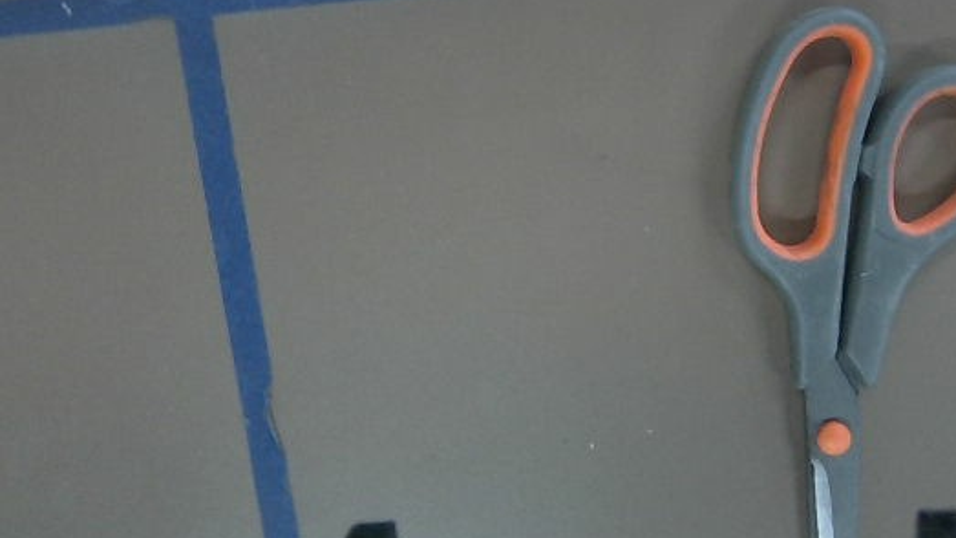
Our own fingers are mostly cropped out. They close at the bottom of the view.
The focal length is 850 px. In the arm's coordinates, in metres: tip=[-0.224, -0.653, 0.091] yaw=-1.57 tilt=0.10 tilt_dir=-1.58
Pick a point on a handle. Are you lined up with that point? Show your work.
Handle: pixel (807, 269)
Going straight down, the gripper lands at: (602, 398)
Gap right in the picture ≈ 0.056 m
Gap up in the picture ≈ 0.038 m
Picture right, in the arm's axes = (cos(yaw), sin(yaw)) = (cos(-1.57), sin(-1.57)) = (0.001, -1.000)
Picture up, in the arm's axes = (-sin(yaw), cos(yaw)) = (1.000, 0.001)
Move = gap right · picture right + gap up · picture up = 0.056 · (0.001, -1.000) + 0.038 · (1.000, 0.001) = (0.038, -0.056) m
Goal = tip + move = (-0.224, -0.653) + (0.038, -0.056) = (-0.186, -0.709) m
Distance to move = √(0.038² + (-0.056)²) = 0.068 m
Lined up (within 0.02 m)? 0.068 ≥ 0.02, so no
